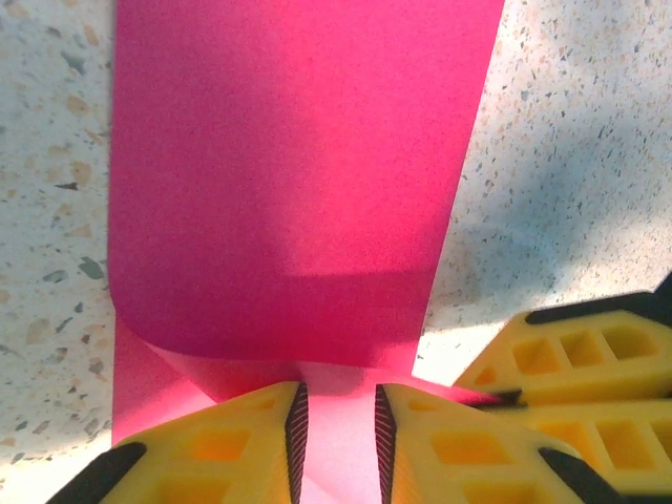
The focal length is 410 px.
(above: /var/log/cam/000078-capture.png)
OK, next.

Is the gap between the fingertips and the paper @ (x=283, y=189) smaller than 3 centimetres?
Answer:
No
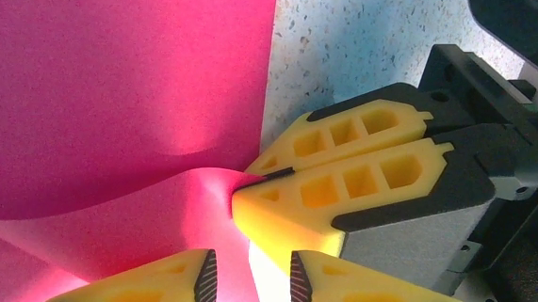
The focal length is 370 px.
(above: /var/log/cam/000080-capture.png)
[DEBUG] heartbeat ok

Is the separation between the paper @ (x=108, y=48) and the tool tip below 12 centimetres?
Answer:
Yes
